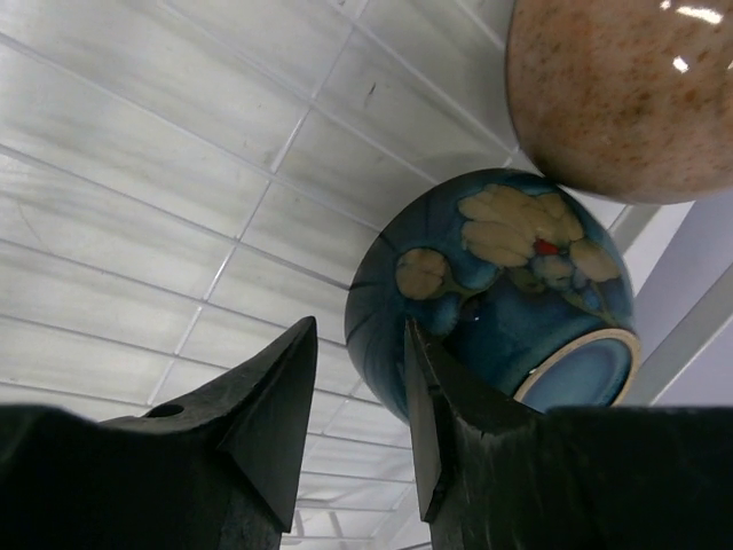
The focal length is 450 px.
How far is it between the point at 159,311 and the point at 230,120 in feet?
0.301

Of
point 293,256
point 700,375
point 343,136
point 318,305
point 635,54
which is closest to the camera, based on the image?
point 635,54

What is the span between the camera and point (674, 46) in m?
0.121

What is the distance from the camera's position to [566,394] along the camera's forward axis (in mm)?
159

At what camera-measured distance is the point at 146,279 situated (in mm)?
194

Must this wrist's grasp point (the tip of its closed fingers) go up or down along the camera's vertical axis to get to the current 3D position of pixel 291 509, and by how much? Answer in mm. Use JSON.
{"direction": "down", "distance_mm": 40}

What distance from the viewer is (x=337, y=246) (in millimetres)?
223

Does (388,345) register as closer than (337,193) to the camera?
Yes

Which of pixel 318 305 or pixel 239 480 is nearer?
pixel 239 480

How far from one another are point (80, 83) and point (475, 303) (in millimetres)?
152

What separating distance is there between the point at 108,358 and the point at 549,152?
209 mm

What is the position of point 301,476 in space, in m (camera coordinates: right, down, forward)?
(-0.050, 0.138, 0.303)

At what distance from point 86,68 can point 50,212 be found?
55mm

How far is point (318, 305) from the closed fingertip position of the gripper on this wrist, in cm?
9.0

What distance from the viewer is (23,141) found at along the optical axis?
0.153 meters

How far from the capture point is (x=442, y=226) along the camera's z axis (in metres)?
0.159

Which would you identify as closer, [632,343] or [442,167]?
[632,343]

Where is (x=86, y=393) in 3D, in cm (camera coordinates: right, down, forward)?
(-13.6, 5.7, 21.0)

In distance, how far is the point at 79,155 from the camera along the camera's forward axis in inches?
6.35

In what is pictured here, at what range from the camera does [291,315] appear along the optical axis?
233 millimetres

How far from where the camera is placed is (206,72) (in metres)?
0.164

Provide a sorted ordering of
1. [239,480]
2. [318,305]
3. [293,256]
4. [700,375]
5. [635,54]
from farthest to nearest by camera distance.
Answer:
[700,375]
[318,305]
[293,256]
[635,54]
[239,480]

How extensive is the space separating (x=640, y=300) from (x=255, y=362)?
365 mm

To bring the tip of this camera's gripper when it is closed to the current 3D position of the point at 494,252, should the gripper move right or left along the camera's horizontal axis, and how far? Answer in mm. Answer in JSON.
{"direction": "right", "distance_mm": 44}

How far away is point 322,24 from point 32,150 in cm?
11.3

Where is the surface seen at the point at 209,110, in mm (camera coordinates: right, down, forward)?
(-63, -62, 170)

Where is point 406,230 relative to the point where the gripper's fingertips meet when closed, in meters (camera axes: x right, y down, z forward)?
(0.017, -0.034, 0.017)
